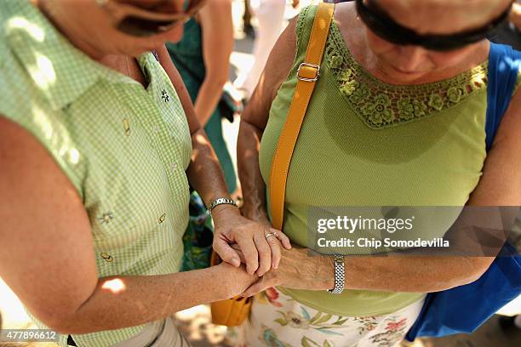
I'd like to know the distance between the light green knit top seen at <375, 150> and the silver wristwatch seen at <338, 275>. 18.6 cm
